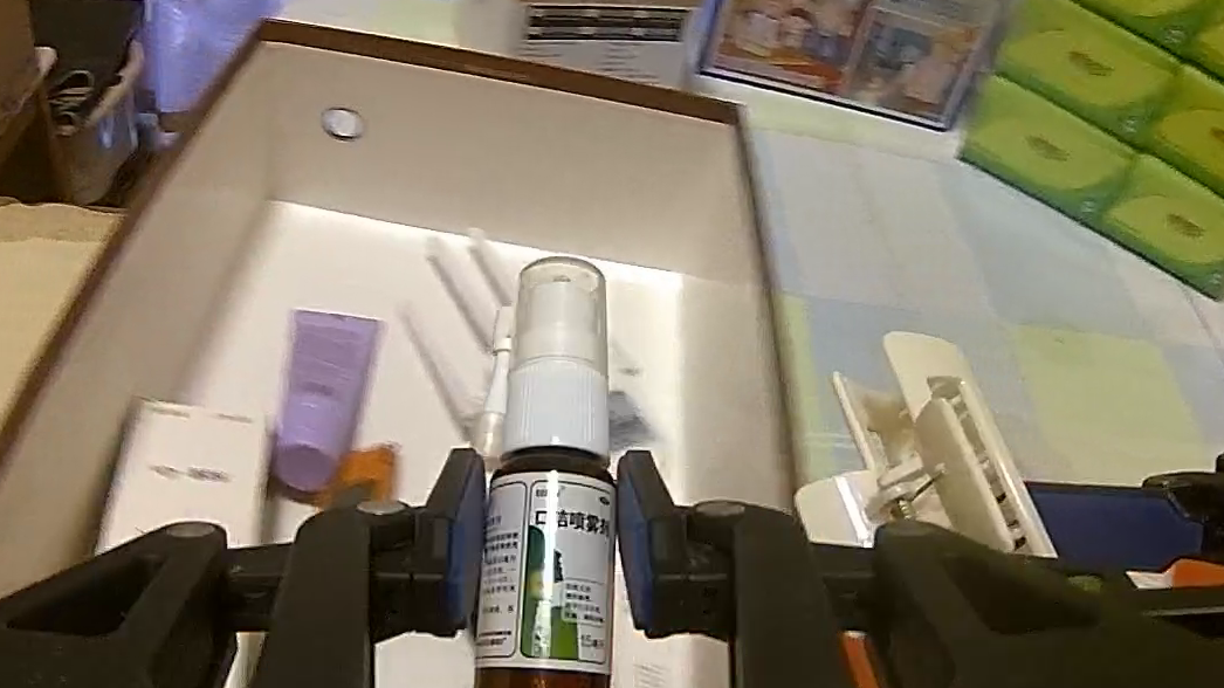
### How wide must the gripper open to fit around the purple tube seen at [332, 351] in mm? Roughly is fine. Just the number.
35

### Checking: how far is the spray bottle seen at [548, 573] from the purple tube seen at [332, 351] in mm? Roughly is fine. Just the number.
281

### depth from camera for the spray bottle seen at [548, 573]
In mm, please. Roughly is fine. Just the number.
129

